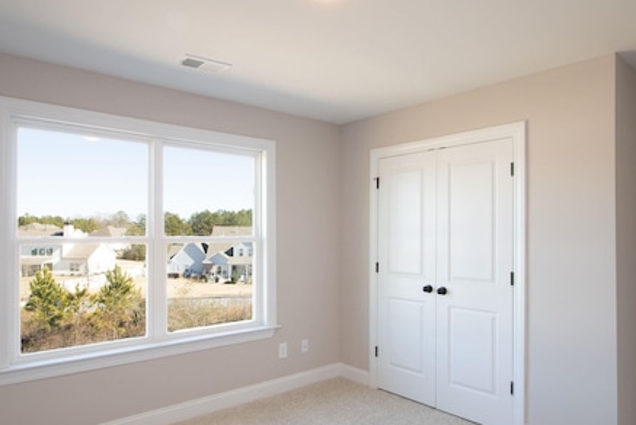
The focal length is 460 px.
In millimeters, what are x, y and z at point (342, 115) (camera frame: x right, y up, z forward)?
(234, 892, 4278)

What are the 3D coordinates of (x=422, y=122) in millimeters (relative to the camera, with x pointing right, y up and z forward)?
(881, 744, 3844)

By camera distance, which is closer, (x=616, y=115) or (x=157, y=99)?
(x=616, y=115)

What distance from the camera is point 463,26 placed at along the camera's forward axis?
246 cm

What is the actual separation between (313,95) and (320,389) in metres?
2.59

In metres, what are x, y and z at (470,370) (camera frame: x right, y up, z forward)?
(1.17, -1.21, 3.42)

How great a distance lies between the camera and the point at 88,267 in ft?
10.6

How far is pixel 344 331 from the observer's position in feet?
14.8

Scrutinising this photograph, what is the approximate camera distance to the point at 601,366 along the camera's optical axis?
2.74 m

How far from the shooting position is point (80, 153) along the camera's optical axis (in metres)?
3.24

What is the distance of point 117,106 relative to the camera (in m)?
3.29

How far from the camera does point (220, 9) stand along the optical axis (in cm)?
231

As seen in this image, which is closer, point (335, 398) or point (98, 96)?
point (98, 96)

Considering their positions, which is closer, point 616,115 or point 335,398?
point 616,115

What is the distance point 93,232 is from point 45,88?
3.23ft

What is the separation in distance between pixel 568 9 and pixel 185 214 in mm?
2887

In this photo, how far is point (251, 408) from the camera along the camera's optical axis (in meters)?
3.67

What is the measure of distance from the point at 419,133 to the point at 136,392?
299 centimetres

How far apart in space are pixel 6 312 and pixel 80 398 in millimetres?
742

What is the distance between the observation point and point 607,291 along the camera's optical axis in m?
2.74

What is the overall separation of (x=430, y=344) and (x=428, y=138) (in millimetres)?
1703
